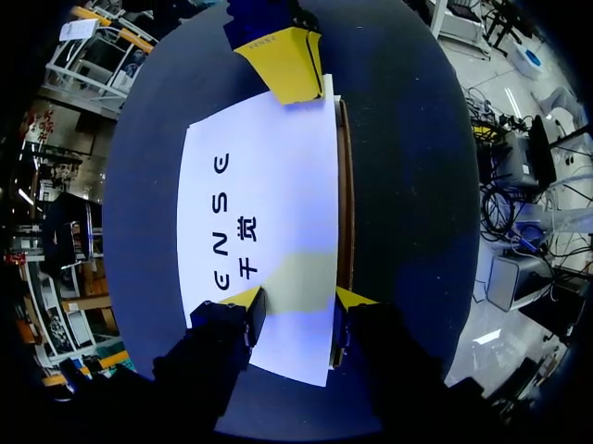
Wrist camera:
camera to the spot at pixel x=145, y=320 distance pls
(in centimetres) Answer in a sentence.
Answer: The camera sees the spot at pixel x=145, y=320 at a depth of 23.6 centimetres.
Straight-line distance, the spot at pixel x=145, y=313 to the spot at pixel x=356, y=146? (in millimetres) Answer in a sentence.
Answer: A string stretched from the spot at pixel x=145, y=313 to the spot at pixel x=356, y=146 would measure 399 millimetres.
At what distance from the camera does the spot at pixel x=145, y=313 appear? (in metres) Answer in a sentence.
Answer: The distance from the camera to the spot at pixel x=145, y=313 is 0.234 metres.
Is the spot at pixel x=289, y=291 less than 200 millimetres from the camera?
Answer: yes
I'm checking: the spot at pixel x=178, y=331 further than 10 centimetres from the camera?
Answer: yes
